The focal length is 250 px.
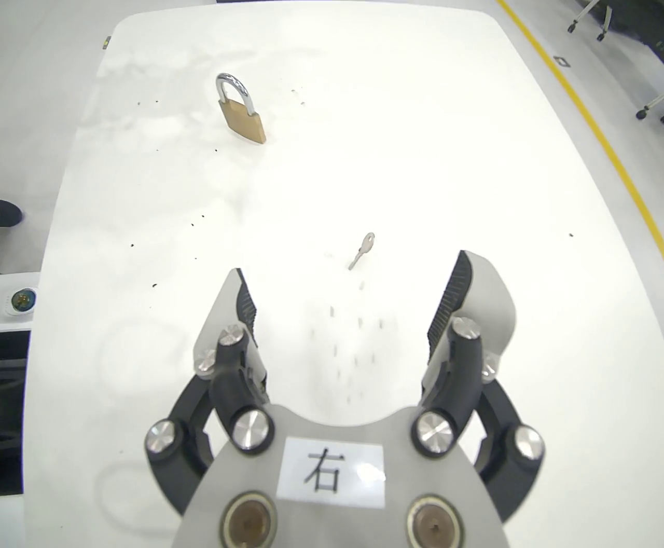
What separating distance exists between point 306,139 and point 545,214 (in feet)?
0.87

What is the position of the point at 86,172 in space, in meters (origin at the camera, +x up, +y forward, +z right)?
(0.093, 0.239, -0.260)

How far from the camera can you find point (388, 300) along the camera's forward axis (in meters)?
0.21

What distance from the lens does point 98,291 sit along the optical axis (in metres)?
0.20

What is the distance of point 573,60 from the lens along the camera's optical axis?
172.6 cm

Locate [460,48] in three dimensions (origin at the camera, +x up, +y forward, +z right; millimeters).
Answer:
(307, 337, 187)

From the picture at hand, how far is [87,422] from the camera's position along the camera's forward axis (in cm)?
16.8

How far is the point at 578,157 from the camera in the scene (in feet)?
0.92

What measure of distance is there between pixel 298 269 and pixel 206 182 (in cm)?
13.0

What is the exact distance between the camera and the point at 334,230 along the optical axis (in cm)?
23.1

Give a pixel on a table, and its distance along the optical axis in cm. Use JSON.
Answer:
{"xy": [441, 130], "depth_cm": 27.9}

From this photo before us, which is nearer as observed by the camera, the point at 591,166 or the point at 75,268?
the point at 75,268

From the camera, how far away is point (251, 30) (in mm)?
325

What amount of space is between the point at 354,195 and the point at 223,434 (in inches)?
8.62

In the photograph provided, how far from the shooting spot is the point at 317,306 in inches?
8.15

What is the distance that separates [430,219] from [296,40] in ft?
1.01

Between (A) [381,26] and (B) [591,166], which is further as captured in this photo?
(B) [591,166]

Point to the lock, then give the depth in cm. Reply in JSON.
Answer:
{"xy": [244, 121], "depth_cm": 23.9}

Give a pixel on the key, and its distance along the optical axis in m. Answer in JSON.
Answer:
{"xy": [361, 252], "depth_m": 0.223}

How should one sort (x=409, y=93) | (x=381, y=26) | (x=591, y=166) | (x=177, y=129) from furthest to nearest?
1. (x=591, y=166)
2. (x=381, y=26)
3. (x=409, y=93)
4. (x=177, y=129)
